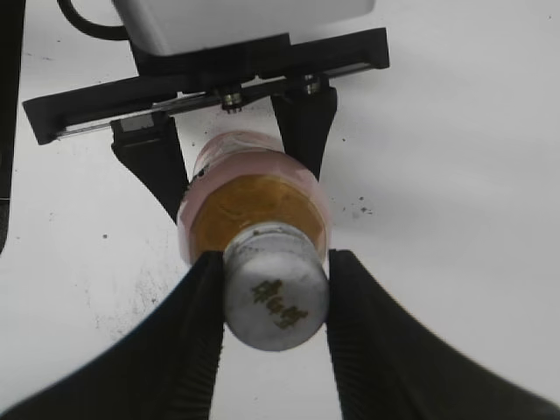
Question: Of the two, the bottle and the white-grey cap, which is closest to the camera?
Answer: The white-grey cap

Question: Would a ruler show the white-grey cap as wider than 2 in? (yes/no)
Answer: No

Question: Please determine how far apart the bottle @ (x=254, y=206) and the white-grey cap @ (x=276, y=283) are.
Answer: 1.7 in

